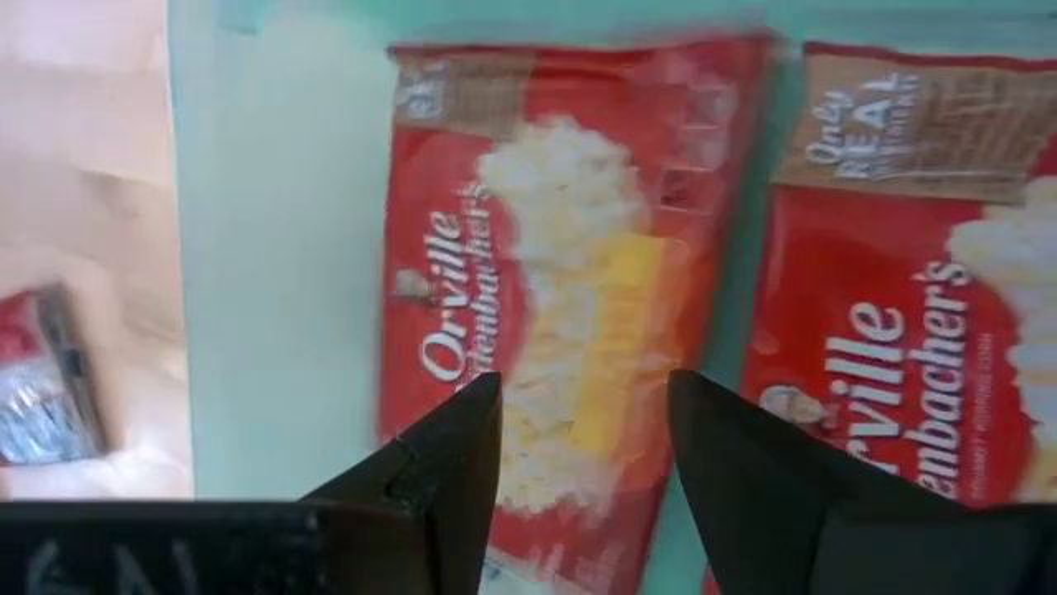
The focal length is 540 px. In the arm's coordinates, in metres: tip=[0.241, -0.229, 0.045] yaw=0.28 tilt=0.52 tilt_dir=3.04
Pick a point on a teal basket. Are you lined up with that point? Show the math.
Teal basket: pixel (283, 248)
Going straight down, the gripper lands at: (626, 358)
Error right in the picture ~ -0.150 m
Error up in the picture ~ 0.020 m
Picture right, in the arm's axes = (cos(yaw), sin(yaw)) = (cos(0.28), sin(0.28)) = (0.961, 0.276)
Picture up, in the arm's axes = (-sin(yaw), cos(yaw)) = (-0.276, 0.961)
Move = error right * picture right + error up * picture up = -0.150 * (0.961, 0.276) + 0.020 * (-0.276, 0.961) = (-0.150, -0.022) m
Target = tip + move = (0.241, -0.229) + (-0.150, -0.022) = (0.091, -0.251) m
Length of the move = sqrt((-0.150)**2 + (-0.022)**2) = 0.152 m
Lined up (within 0.02 m)? 0.152 >= 0.02, so no
